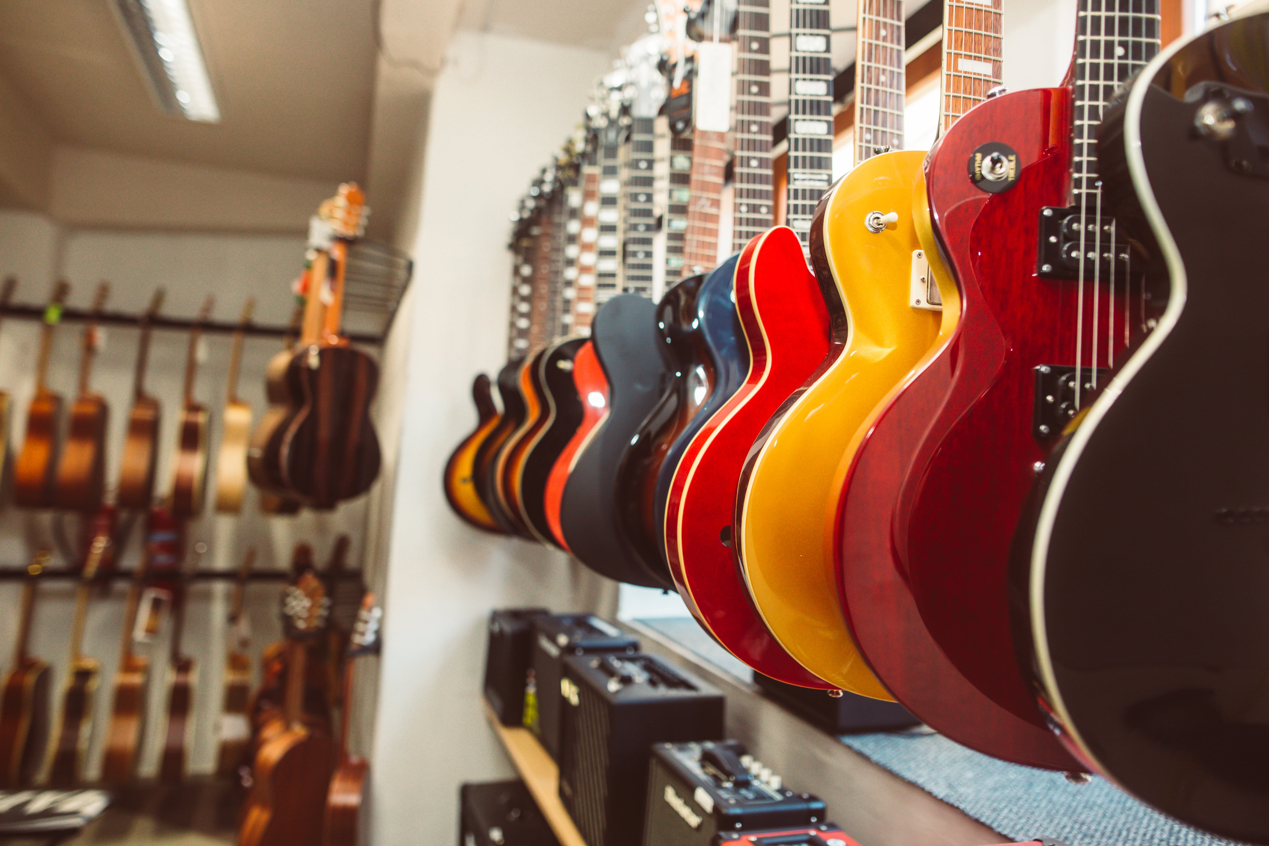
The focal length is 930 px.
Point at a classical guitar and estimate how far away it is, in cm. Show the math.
Position in the image: (334, 388)
Edges: (326, 508), (349, 183)
Size in the image = √((349 − 326)² + (508 − 183)²) = 326 px
Actual size ≈ 86.0 cm
Depth = focal length × actual size ÷ size in the image = 930 × 86.0 ÷ 326 = 245.3 cm
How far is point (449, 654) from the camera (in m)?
2.55
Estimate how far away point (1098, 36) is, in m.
0.90
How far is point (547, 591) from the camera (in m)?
2.65
